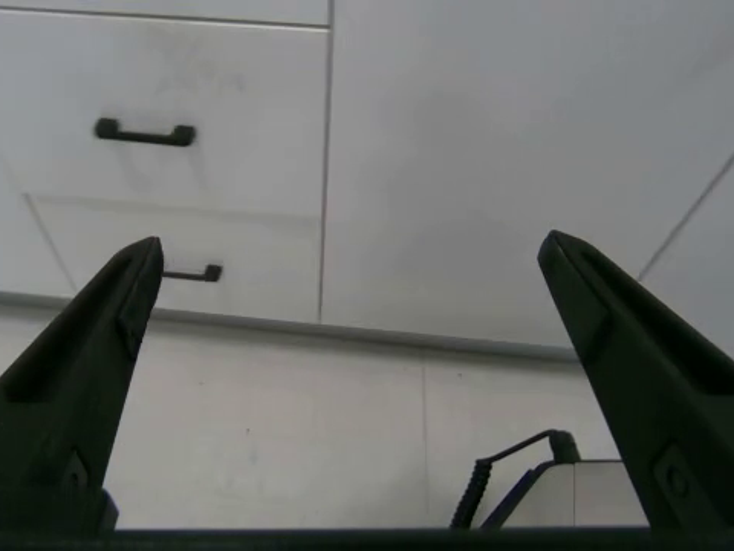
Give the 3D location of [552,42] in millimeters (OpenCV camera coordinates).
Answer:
(155, -195, 435)

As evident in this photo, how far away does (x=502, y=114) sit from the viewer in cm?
48.4

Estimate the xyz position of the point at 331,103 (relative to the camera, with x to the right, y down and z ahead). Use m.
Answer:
(-0.034, -0.162, 0.472)

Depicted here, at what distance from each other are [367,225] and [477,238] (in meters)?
0.13

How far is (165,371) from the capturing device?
77.0 cm

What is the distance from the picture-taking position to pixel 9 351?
76.0cm

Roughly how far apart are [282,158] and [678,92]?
14.61 inches

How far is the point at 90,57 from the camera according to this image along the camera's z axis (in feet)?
1.45

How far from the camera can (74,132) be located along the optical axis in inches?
19.70

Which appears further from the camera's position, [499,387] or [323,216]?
[499,387]

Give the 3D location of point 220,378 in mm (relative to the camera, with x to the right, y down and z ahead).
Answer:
(-231, 165, 774)

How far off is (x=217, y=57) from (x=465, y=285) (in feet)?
1.34

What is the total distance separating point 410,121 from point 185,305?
16.91 inches

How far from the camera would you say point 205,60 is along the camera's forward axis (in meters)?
0.44

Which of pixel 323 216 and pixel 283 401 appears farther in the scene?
pixel 283 401

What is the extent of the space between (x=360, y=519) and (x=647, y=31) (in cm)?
62.8

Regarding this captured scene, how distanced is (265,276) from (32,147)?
0.30m

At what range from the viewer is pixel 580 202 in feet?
1.87

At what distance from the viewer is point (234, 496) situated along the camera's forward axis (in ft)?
2.18

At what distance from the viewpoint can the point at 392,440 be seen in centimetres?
74.8

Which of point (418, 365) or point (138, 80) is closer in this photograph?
point (138, 80)
